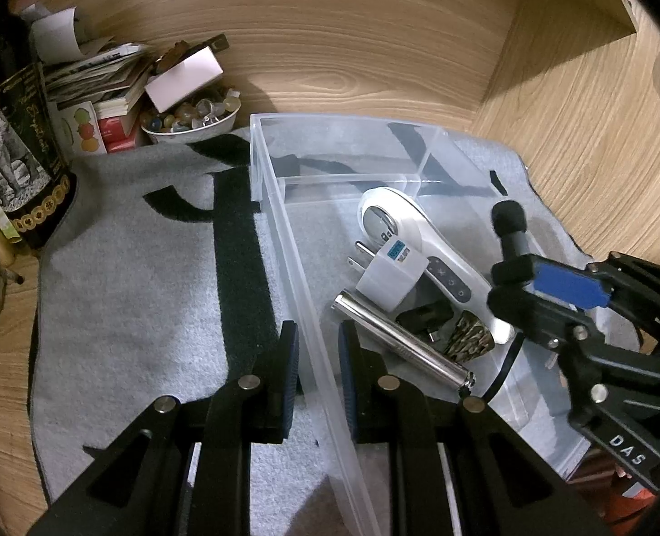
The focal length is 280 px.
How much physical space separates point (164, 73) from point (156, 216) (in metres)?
0.136

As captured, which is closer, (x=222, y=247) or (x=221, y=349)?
(x=221, y=349)

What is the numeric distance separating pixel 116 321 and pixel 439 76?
1.604ft

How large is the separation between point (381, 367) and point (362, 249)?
0.117 metres

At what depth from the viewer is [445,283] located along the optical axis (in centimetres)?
18.1

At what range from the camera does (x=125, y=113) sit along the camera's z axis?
0.524 ft

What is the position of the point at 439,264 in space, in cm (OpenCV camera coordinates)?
(7.5, -0.2, 17.9)

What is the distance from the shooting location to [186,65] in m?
0.175

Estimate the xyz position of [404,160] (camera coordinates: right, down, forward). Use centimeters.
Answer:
(6.7, -9.5, 22.9)

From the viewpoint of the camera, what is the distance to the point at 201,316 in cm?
15.4

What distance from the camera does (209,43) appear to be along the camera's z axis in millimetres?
182

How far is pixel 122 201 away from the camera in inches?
7.09

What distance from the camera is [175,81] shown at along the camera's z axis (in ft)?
0.591

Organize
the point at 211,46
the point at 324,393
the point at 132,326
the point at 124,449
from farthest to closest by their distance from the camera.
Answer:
the point at 211,46
the point at 132,326
the point at 324,393
the point at 124,449

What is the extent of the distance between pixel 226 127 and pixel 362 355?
24.2 centimetres

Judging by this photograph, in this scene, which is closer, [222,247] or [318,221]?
[222,247]

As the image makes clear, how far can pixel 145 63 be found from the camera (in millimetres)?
168
